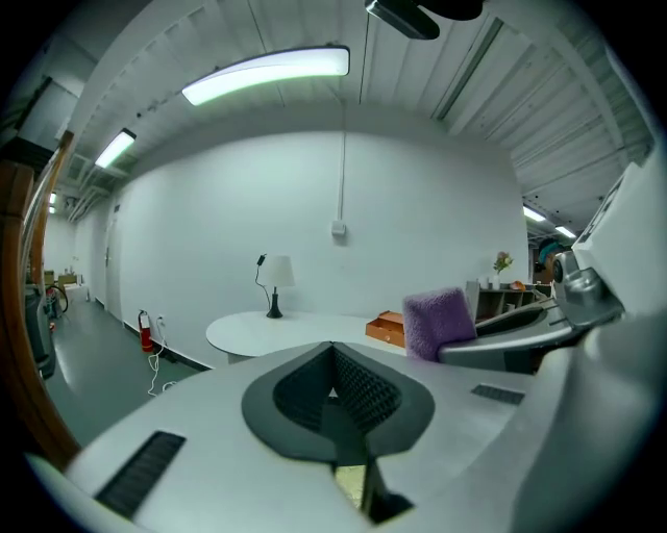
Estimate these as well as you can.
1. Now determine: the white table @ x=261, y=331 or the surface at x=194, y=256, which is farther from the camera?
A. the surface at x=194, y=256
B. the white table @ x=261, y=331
A
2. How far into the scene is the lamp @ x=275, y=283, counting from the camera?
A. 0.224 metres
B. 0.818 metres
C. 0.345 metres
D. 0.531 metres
B
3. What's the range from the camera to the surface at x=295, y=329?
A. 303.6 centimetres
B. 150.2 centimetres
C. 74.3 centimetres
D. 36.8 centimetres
C
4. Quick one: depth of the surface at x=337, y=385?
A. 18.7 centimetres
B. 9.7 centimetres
B
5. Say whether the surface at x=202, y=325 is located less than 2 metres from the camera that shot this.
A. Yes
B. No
A
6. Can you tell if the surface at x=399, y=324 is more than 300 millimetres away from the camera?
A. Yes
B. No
A
